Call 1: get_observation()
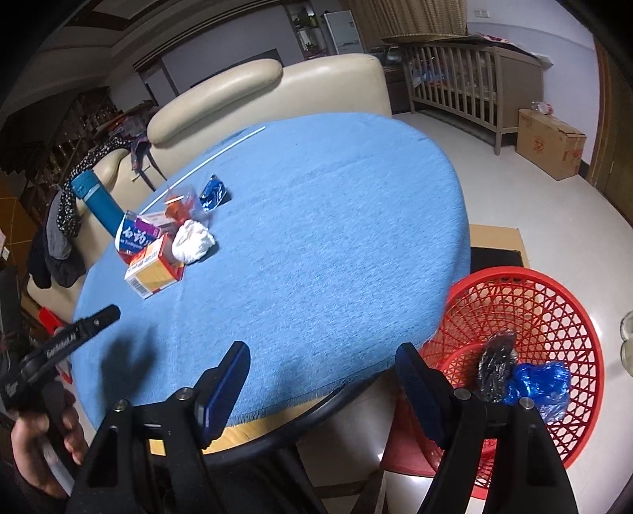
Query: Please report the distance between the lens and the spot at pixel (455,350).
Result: 28.6 cm.
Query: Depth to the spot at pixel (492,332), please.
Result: 27.2 cm.
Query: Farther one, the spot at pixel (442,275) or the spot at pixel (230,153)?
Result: The spot at pixel (230,153).
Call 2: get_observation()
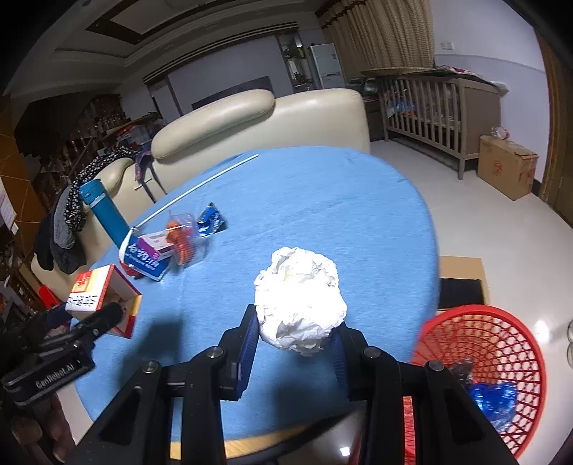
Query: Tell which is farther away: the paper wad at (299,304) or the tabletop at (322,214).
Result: The tabletop.
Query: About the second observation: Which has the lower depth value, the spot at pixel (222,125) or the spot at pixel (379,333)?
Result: The spot at pixel (379,333).
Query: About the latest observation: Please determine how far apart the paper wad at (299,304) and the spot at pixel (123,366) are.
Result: 30.1 cm.
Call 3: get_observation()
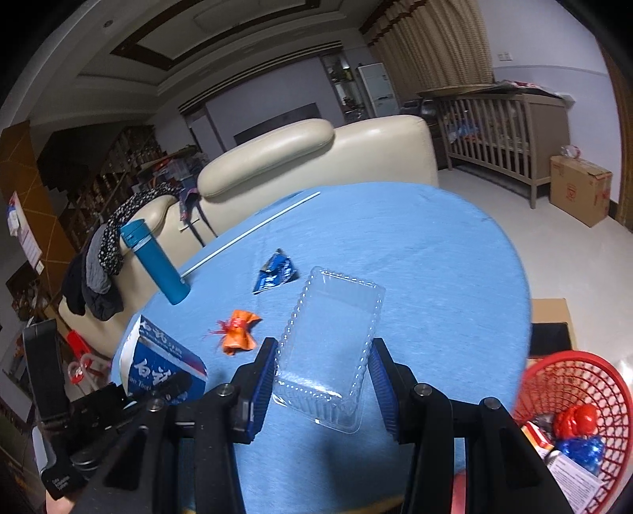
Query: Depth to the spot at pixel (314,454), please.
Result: 17.5 cm.
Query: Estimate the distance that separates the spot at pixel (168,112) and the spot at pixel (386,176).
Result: 514.7 cm.
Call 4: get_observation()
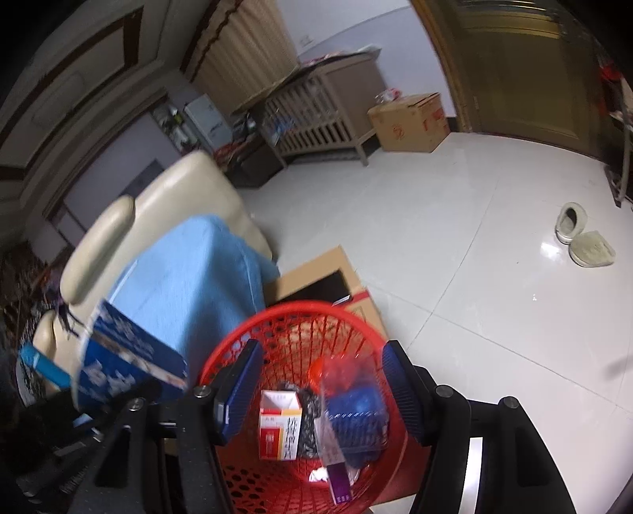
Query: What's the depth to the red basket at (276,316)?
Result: 27.7 cm.
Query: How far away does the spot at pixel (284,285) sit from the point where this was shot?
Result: 50.6 cm.
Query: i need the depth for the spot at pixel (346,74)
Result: 131.4 cm.
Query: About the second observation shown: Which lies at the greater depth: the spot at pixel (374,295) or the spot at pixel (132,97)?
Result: The spot at pixel (132,97).
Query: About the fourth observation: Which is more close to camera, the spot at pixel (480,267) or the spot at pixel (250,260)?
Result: The spot at pixel (250,260).
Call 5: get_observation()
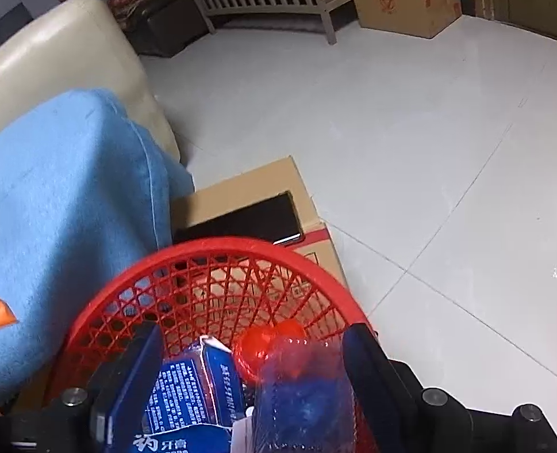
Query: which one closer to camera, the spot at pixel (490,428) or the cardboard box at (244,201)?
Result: The spot at pixel (490,428).
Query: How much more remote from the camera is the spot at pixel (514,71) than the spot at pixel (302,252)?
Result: 75.7 cm.
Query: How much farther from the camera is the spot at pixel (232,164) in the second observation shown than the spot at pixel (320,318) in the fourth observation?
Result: 46.9 cm.
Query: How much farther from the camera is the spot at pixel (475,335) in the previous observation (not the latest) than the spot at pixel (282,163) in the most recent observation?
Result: 15.8 cm.
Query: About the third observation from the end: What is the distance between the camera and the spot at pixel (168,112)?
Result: 335.4 cm.
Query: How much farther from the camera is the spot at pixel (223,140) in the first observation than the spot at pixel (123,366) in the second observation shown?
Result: 48.7 cm.
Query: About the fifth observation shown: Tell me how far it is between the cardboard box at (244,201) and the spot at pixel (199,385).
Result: 26.4 cm.
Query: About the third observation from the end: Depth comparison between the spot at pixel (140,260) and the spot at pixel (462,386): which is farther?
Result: The spot at pixel (140,260).
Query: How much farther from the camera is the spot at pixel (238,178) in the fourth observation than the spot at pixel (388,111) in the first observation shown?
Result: 188.2 cm.
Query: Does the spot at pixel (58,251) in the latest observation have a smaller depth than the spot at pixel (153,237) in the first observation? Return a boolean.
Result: True
